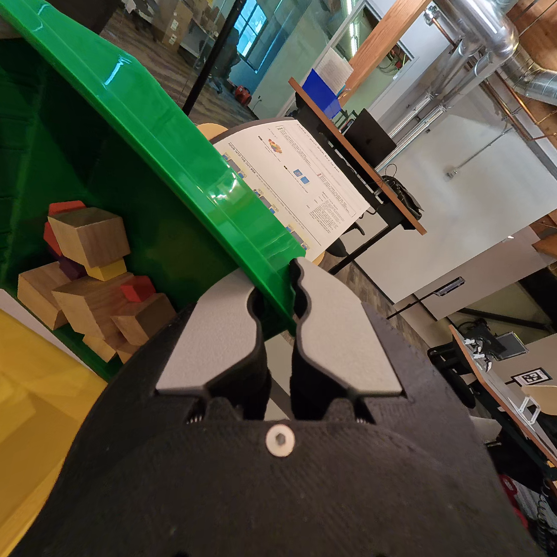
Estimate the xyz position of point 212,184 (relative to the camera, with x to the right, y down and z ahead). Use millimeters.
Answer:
(-34, -48, 120)

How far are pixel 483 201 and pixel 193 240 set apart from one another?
4.90 metres

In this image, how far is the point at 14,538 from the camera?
0.23 m

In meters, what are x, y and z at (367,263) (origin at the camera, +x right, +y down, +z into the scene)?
(1.716, -0.279, 4.550)

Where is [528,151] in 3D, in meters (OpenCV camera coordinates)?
(3.532, -1.785, 3.318)

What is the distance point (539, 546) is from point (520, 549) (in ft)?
14.34

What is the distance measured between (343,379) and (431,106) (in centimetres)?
478.9

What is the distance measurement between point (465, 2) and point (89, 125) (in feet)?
10.44

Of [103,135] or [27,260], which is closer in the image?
[103,135]

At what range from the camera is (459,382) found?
8.044ft

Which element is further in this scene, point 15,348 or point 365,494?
point 15,348

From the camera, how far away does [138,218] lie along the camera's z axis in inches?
8.33

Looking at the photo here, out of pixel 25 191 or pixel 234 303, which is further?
pixel 25 191

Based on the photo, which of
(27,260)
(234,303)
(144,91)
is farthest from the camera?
(27,260)

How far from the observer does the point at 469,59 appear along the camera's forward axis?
2.38 metres

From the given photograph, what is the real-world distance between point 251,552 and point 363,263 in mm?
4842

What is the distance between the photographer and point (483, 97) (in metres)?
3.26

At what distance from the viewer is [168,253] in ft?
0.71

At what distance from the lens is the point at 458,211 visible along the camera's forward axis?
12.481 feet

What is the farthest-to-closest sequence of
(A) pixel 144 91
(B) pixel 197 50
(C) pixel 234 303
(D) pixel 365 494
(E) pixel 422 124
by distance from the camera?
1. (B) pixel 197 50
2. (E) pixel 422 124
3. (A) pixel 144 91
4. (C) pixel 234 303
5. (D) pixel 365 494

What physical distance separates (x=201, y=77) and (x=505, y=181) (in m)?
4.37

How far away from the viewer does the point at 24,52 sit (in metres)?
0.13

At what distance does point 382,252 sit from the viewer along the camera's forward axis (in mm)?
4373
